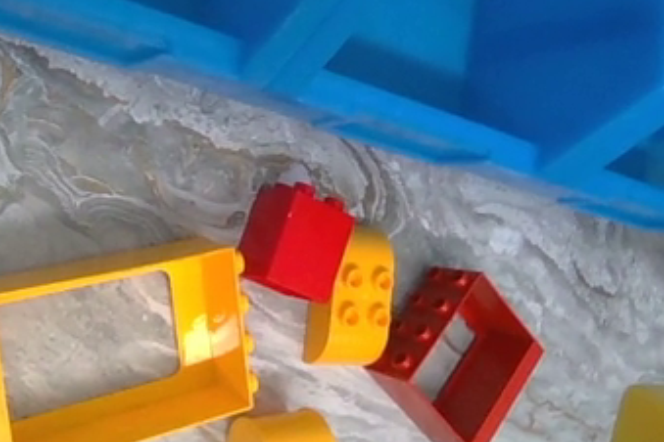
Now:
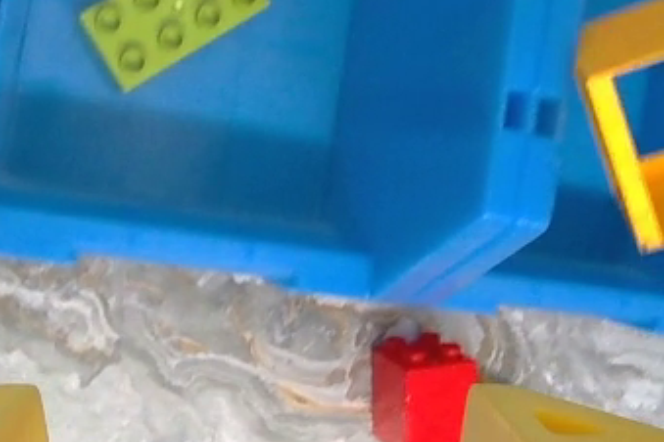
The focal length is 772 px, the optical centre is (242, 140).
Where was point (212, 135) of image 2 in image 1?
out of view
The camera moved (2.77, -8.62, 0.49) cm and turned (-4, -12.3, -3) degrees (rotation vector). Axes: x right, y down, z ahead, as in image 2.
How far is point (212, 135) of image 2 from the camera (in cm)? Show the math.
Same point in image 1: out of view, so can't triangulate
Depth by eye ≈ 30.0 cm
